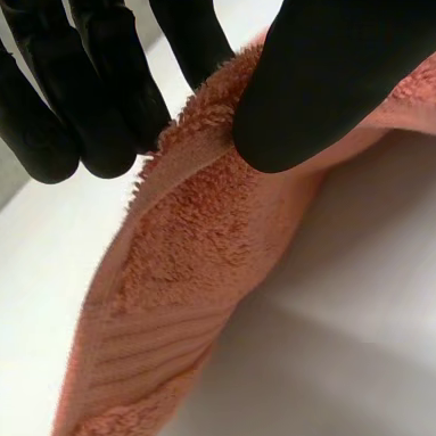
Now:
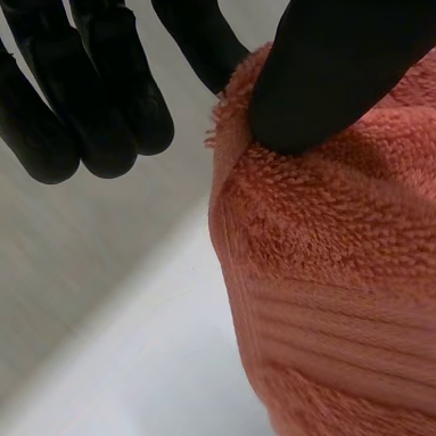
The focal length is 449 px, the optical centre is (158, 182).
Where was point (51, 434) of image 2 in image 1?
out of view
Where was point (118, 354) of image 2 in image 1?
out of view
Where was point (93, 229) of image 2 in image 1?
out of view
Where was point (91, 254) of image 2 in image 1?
out of view
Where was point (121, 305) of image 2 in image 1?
out of view
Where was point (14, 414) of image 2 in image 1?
out of view
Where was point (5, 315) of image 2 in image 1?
out of view
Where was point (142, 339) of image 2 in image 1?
out of view
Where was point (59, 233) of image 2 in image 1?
out of view
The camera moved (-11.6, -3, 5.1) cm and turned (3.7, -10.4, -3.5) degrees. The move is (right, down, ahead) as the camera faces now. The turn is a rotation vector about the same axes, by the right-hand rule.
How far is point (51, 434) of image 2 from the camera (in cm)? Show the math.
Match in image 1: out of view, so can't triangulate
Depth by eye ≈ 45.2 cm
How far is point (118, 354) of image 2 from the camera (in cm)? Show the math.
Match in image 1: out of view, so can't triangulate
Depth by eye ≈ 48.4 cm
